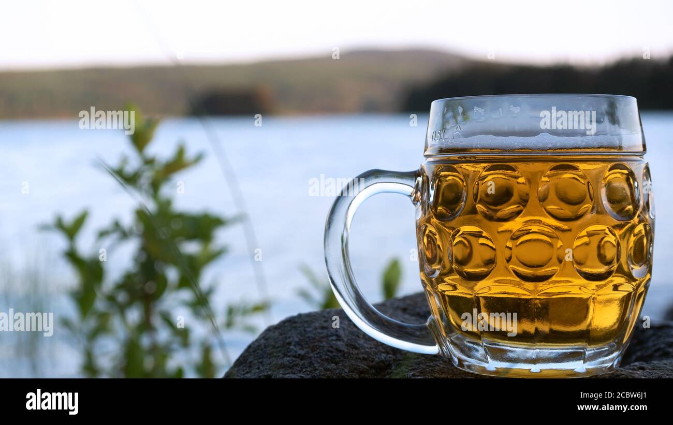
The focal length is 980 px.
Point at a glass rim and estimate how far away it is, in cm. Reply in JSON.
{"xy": [535, 123], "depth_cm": 42.3}
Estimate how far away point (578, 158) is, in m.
0.420
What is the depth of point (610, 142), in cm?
42.5
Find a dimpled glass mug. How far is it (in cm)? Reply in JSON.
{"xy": [518, 234], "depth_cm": 41.8}
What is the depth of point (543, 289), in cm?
41.4
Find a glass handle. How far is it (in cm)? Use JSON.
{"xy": [345, 270], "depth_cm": 45.1}
